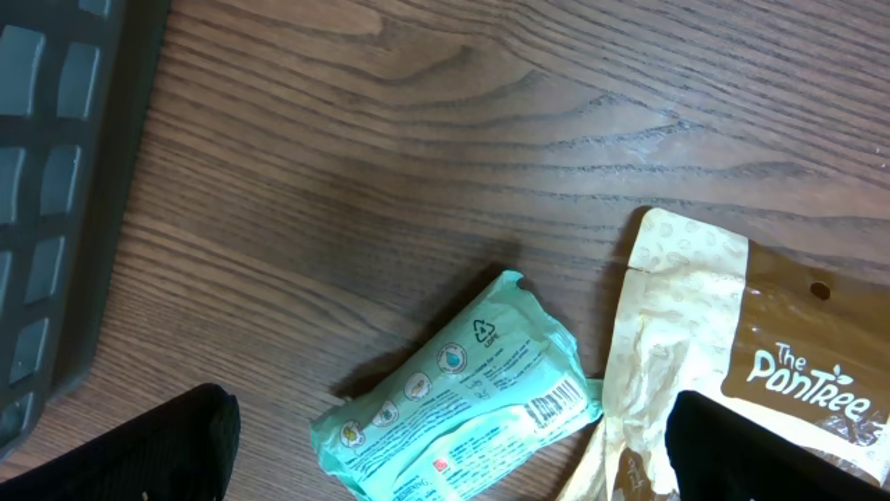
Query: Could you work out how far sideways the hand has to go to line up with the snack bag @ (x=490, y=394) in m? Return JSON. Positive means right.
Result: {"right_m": 0.019}
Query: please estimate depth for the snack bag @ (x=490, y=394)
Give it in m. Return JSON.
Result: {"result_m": 0.192}
